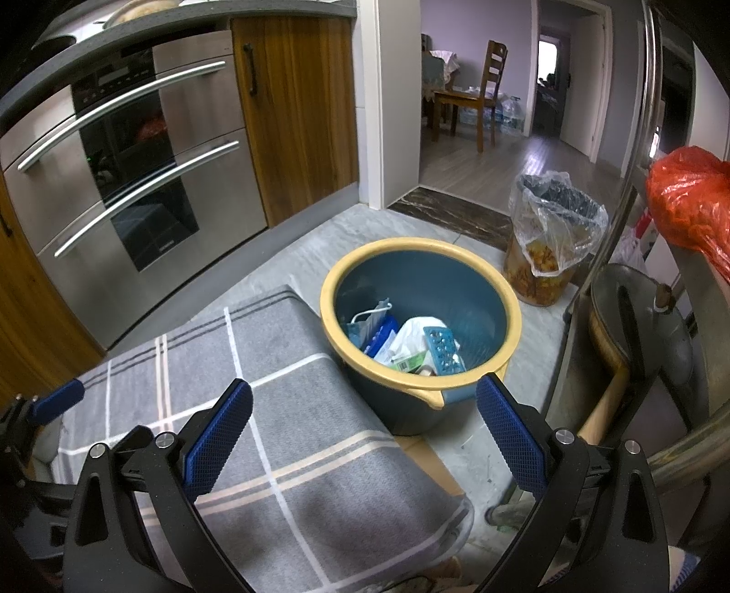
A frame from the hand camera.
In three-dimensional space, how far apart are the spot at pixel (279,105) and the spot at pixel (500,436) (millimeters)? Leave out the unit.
826

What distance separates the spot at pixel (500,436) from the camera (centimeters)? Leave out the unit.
8.2

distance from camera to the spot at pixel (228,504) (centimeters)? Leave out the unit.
20.8

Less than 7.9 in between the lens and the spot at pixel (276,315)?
no

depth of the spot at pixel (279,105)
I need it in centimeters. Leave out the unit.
60.2

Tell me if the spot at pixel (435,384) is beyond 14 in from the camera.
no

